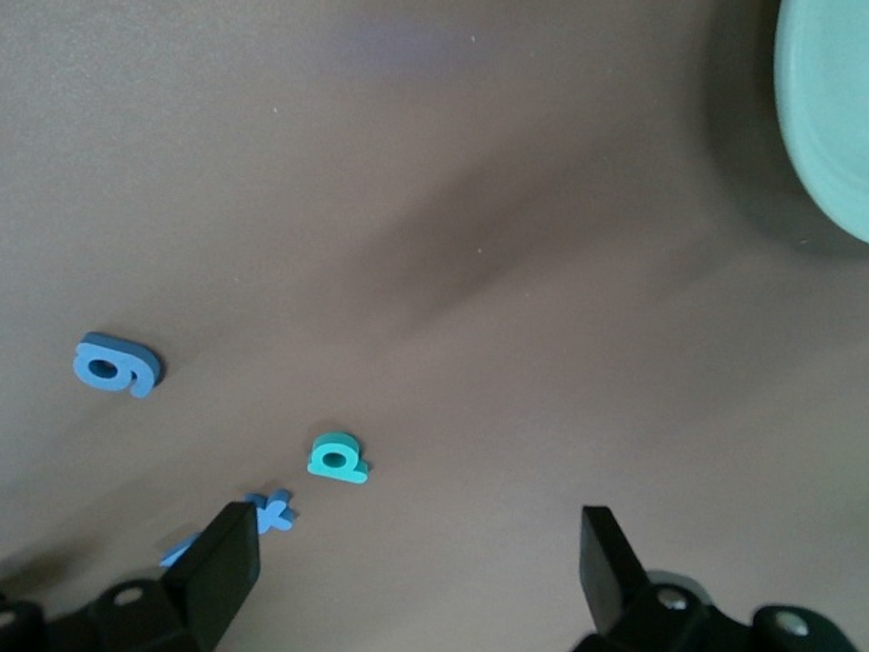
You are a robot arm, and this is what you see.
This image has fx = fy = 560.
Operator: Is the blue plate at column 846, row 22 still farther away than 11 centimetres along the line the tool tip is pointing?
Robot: no
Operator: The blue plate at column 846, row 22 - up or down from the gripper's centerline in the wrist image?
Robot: up
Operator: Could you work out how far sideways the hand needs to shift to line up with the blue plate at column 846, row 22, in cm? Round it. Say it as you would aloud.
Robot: fifteen centimetres right
